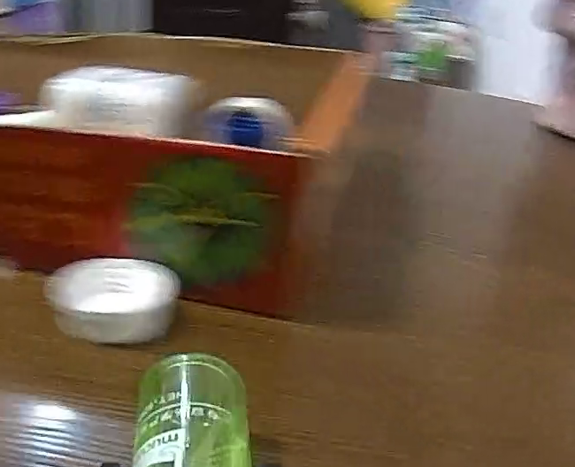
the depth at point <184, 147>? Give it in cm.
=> 23.7
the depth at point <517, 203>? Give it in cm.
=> 41.3
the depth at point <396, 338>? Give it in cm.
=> 26.2
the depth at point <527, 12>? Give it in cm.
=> 154.3
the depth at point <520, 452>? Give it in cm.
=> 20.7
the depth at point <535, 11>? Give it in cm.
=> 148.7
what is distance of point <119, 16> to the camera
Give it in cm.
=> 440.3
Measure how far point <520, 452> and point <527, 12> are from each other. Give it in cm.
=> 157.9
